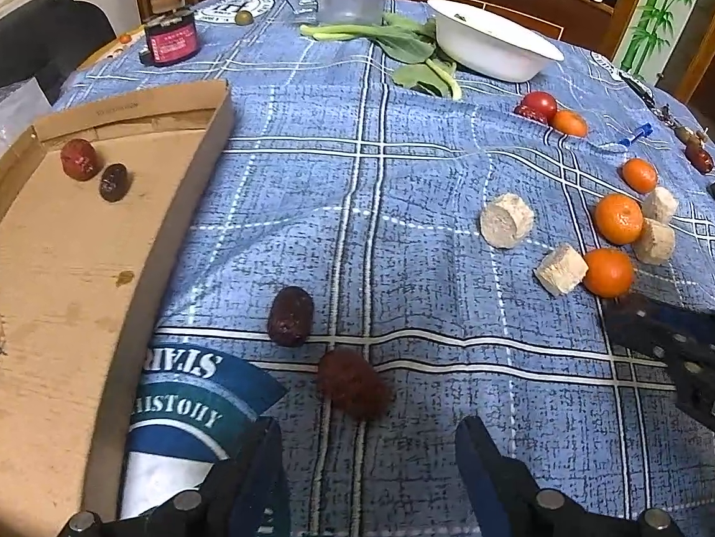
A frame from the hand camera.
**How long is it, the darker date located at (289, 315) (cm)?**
2.7cm

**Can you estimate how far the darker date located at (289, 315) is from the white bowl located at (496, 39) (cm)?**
30.4cm

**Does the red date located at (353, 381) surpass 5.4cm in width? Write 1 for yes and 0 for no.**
0

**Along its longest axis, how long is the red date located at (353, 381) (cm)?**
3.3cm

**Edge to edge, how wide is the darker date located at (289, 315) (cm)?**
1.9cm

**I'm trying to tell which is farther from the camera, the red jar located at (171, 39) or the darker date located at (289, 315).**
the red jar

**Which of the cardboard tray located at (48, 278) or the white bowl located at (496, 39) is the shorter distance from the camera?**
the cardboard tray

